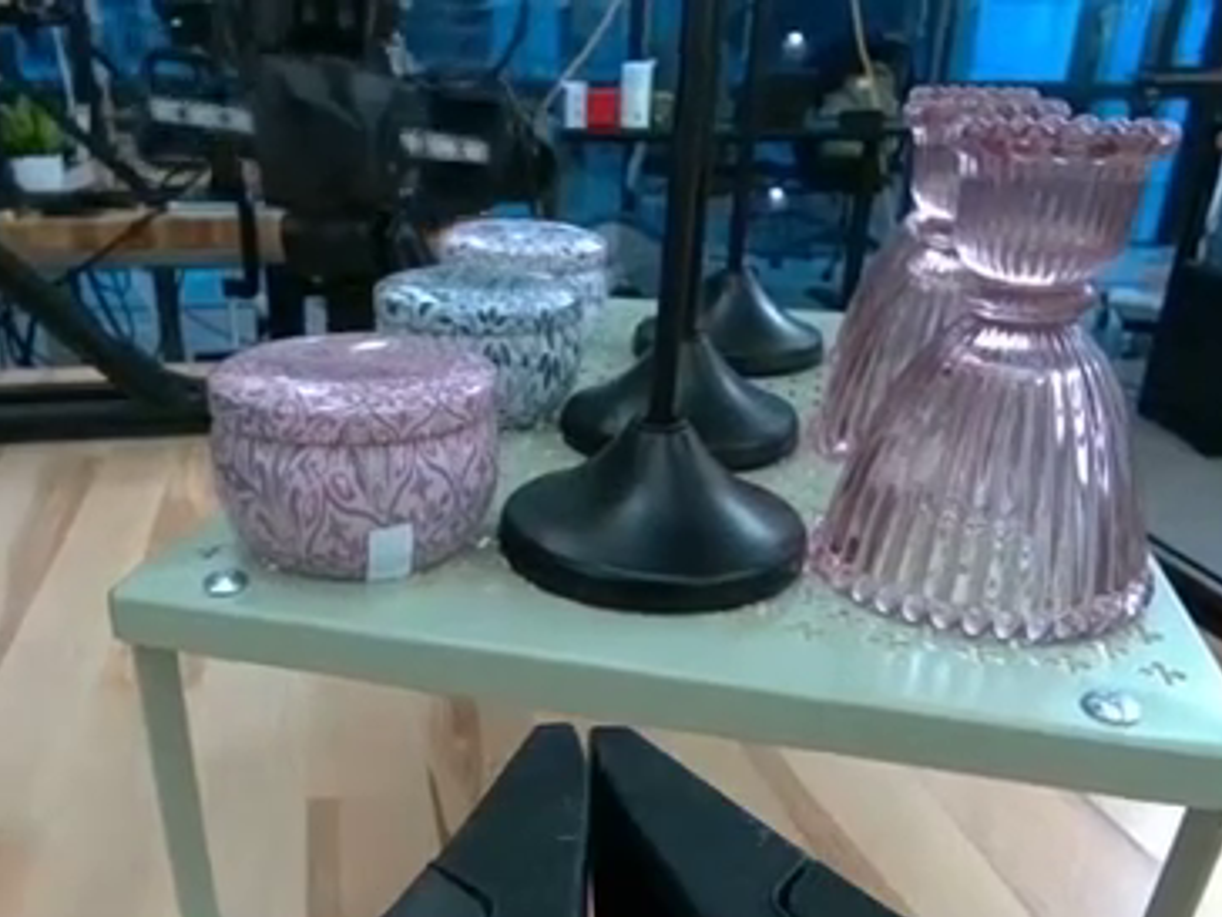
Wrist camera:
- how far between the stand at column 646, row 535 and the round lavender holder at column 354, row 431
In mm, please. Use a full sentence.
- The actual distance between the stand at column 646, row 535 and the round lavender holder at column 354, row 431 is close to 62mm.
- Planning a pinch grasp: is the round lavender holder at column 354, row 431 narrower than the 30mm finger gap? Reply YES or NO.
- NO
- Depth to the stand at column 646, row 535, please. In mm, please. Use a full sentence.
- The distance between the lens and the stand at column 646, row 535 is 223mm.
- What's the distance from my viewpoint to the round lavender holder at column 354, row 431 in mm? Use a full sentence.
- The camera is separated from the round lavender holder at column 354, row 431 by 212mm.
